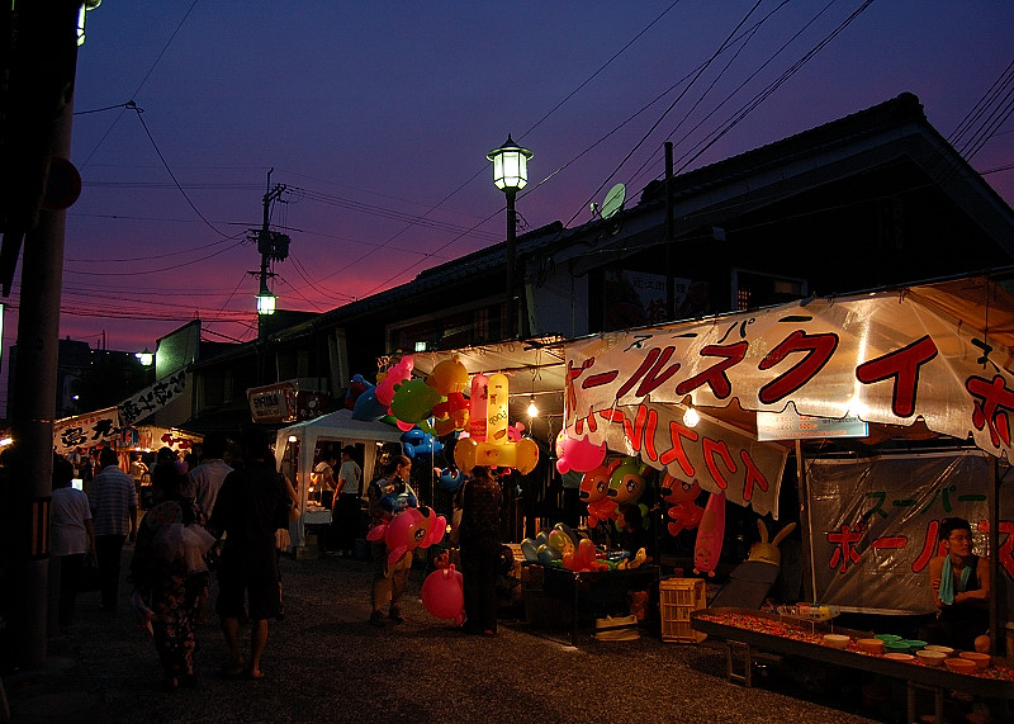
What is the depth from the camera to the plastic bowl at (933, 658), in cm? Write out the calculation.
Edges: (916, 652), (946, 657)
Physical size parallel to the image plane: about 22.5 cm
Apparent size = sqrt((946 - 916)^2 + (657 - 652)^2) = 30 px
Focal length: about 840 px
Distance = focal length * physical size / apparent size = 840 * 22.5 / 30 = 630.0 cm
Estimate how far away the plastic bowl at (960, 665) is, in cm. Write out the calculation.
Edges: (944, 662), (976, 668)
Physical size parallel to the image plane: about 22.9 cm
Apparent size = sqrt((976 - 944)^2 + (668 - 662)^2) = 33 px
Distance = focal length * physical size / apparent size = 840 * 22.9 / 33 = 582.9 cm
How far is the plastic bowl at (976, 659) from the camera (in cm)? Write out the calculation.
Edges: (959, 654), (990, 662)
Physical size parallel to the image plane: about 22.7 cm
Apparent size = sqrt((990 - 959)^2 + (662 - 654)^2) = 32 px
Distance = focal length * physical size / apparent size = 840 * 22.7 / 32 = 595.9 cm
